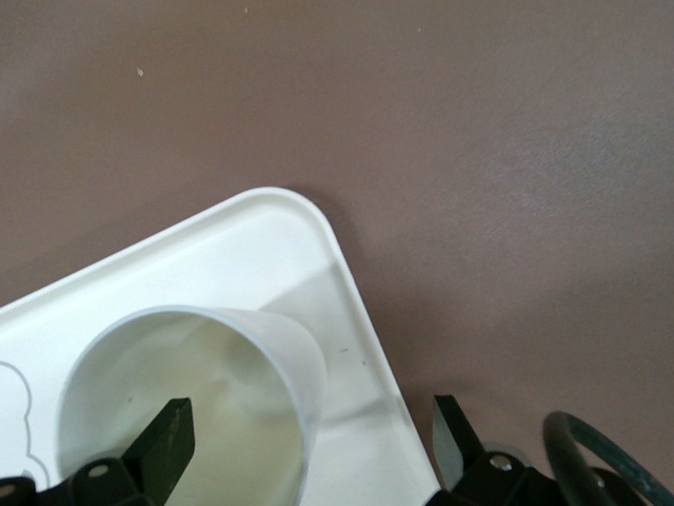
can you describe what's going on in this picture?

a white cup sits on a white tray with rounded corners, resting on a plain brown surface. black gripper parts poke in along the bottom edge, with a dark cable at the lower right.

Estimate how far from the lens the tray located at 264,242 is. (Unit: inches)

8

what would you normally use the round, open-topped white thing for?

it's a cup, normally used for holding drinks.

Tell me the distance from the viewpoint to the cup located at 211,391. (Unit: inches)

7

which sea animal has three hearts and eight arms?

an octopus

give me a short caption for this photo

white cup on a tray, gripper close by

